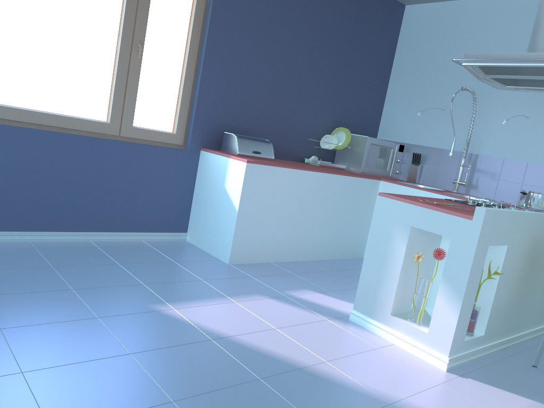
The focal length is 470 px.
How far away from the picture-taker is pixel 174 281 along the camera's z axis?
110 inches

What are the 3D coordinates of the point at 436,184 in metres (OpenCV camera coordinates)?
(1.57, -0.19, 4.48)

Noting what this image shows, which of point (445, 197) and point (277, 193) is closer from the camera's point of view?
point (277, 193)

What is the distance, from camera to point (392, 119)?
4.89 meters

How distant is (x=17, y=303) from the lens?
212cm

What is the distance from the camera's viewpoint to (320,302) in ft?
9.56

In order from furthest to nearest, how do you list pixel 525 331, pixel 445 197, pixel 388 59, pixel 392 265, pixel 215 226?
pixel 388 59 > pixel 445 197 > pixel 215 226 > pixel 525 331 > pixel 392 265

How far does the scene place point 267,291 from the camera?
2.91m

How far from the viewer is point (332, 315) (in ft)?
8.90

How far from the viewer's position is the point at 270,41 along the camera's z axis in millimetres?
3863

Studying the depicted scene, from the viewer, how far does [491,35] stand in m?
4.16

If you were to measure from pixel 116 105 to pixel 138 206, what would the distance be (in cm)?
74

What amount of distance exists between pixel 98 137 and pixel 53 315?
59.0 inches

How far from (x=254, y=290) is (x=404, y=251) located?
0.95 metres

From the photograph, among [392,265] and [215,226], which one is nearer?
[392,265]

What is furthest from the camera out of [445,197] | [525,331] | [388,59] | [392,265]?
[388,59]

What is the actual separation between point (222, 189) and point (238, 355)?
5.28 feet

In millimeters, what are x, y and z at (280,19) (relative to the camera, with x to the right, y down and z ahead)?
(68, -1519, 3876)

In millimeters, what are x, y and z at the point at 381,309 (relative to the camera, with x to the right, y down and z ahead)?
(595, 575, 2557)

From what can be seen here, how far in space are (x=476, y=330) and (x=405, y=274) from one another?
1.57ft

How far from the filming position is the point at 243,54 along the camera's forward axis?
3728 mm

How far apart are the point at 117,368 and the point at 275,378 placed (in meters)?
0.61

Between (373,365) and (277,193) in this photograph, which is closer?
(373,365)
